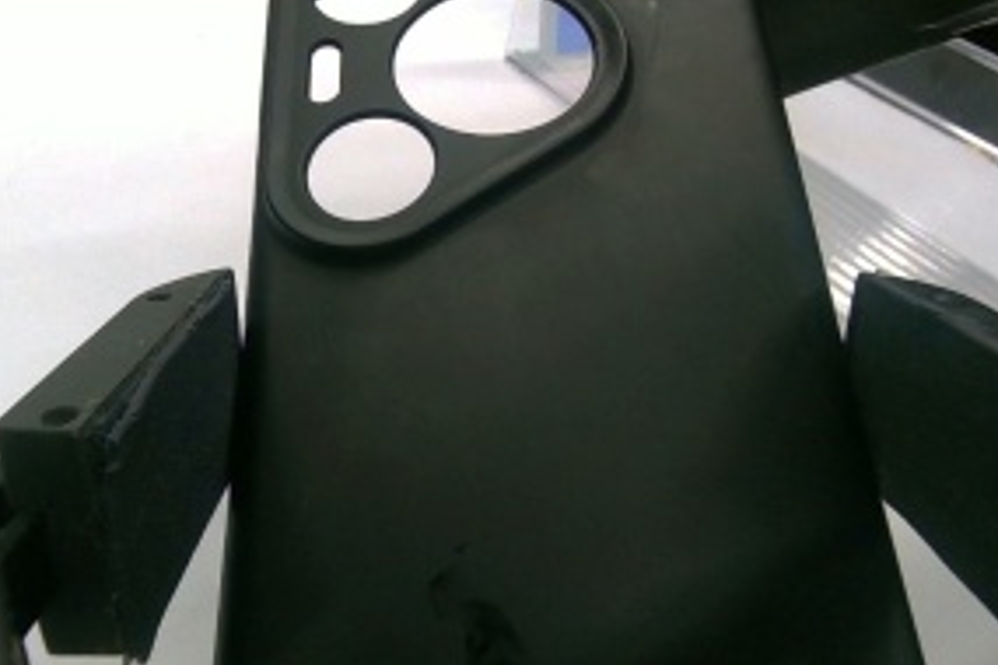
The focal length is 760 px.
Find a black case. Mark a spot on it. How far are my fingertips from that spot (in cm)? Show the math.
Where the fingertips would meet: at (530, 318), depth ≈ 11.2 cm
Black case: at (558, 523), depth ≈ 8.5 cm
Ahead = object depth − fingertip depth = 8.5 − 11.2 = -2.7 cm
Right of the fingertips ≈ 0.1 cm
Down from the fingertips ≈ 2.2 cm
Distance = √(ahead² + right² + down²) = √((-2.7)² + 0.1² + 2.2²) = 3.5 cm
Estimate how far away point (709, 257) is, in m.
0.094
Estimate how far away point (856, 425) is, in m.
0.088
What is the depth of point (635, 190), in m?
0.098
